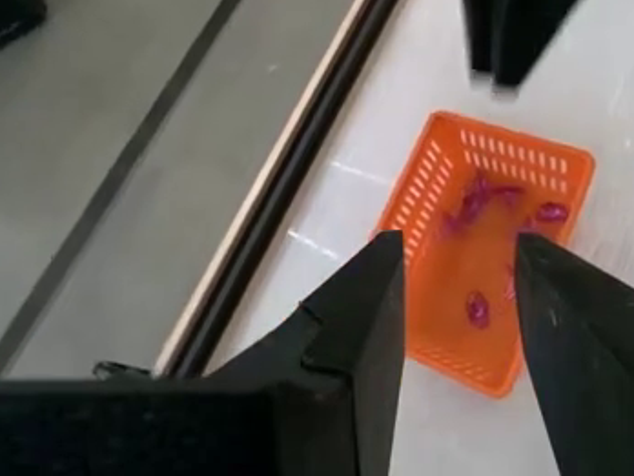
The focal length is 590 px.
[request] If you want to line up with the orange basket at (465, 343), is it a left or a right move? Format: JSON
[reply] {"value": "right"}
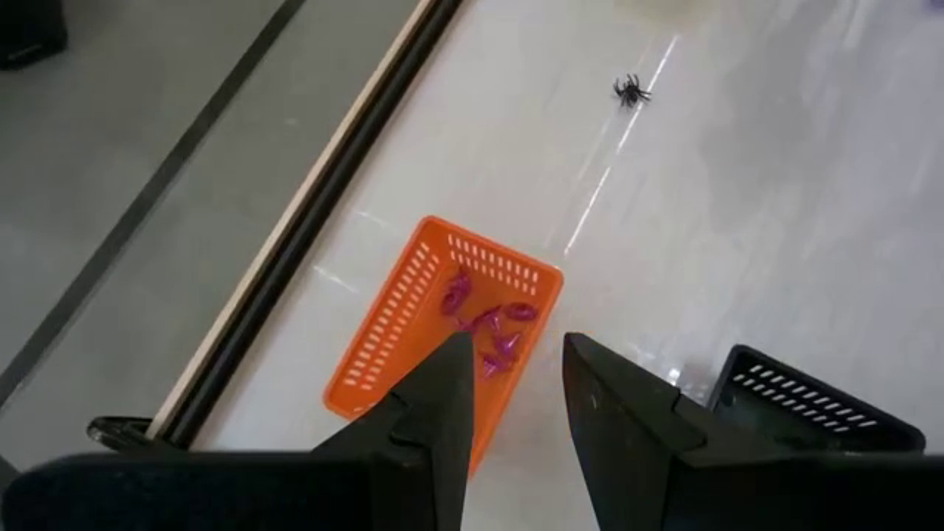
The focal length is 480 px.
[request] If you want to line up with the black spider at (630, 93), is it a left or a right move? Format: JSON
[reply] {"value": "right"}
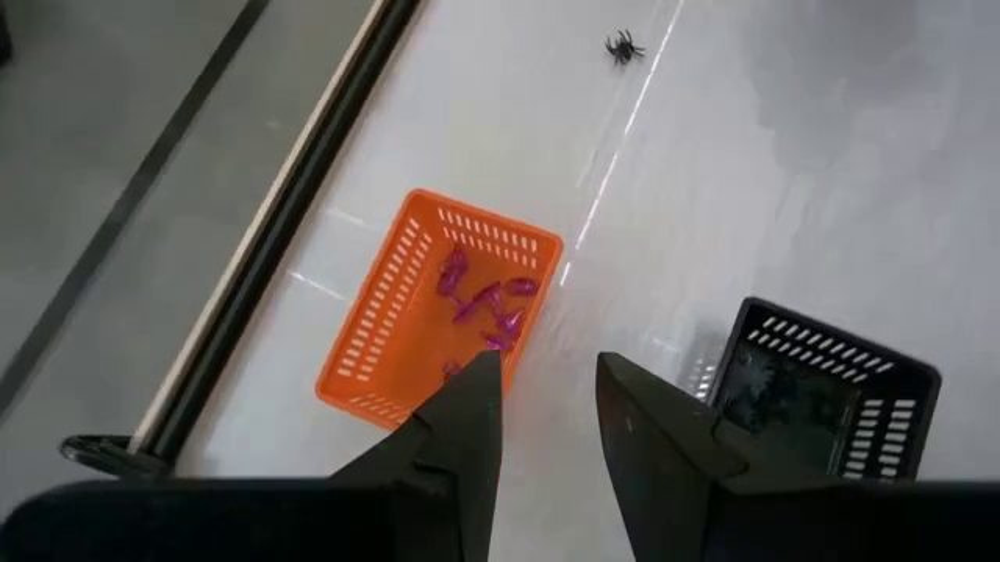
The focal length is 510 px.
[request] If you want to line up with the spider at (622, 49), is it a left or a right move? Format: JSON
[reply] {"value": "right"}
